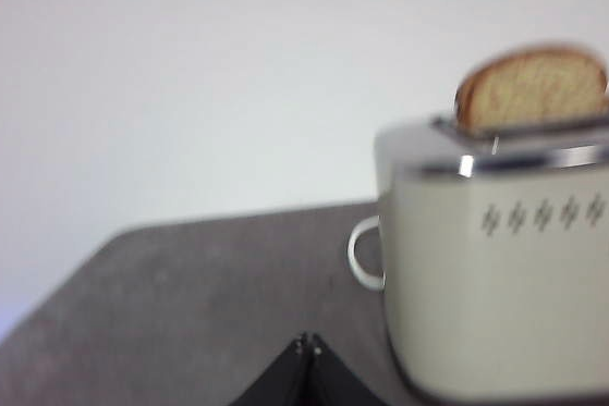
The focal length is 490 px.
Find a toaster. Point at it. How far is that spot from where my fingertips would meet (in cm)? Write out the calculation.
Where the fingertips would meet: pixel (307, 351), depth: about 13.3 cm
Toaster: pixel (518, 284), depth: about 28.7 cm
Ahead = object depth - fingertip depth = 28.7 - 13.3 = 15.4 cm
Right of the fingertips: about 12.2 cm
Down from the fingertips: about -0.8 cm
Total distance = sqrt(ahead^2 + right^2 + down^2) = sqrt(15.4^2 + 12.2^2 + (-0.8)^2) = 19.7 cm
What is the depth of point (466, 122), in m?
0.35
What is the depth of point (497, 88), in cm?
34.2
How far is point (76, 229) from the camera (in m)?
0.80
